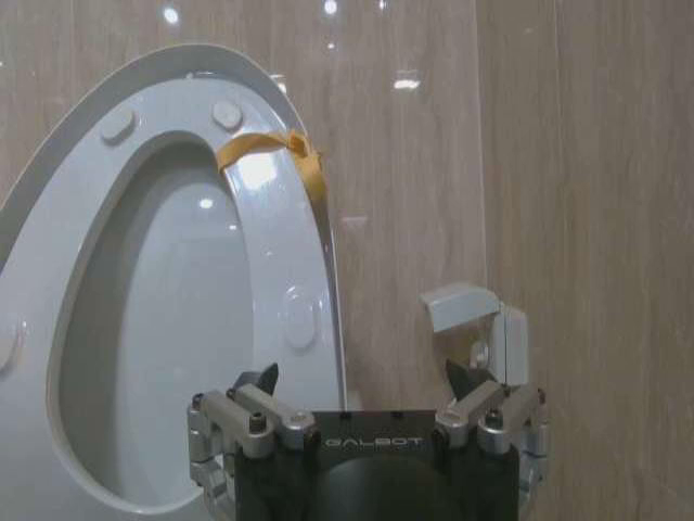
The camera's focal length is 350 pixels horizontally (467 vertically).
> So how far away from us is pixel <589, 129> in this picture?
Close to 408 millimetres.
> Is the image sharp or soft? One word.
Soft
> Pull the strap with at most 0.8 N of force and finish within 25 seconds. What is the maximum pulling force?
The maximum pulling force is 0.8 N.
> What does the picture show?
A robot gripper is in front of a white toilet seat with a strip of fabric tied around it, beside a shiny tan wall with a small fixture.
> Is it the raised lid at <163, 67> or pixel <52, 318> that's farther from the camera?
The raised lid at <163, 67> is deeper.
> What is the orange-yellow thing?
A tied fabric strip
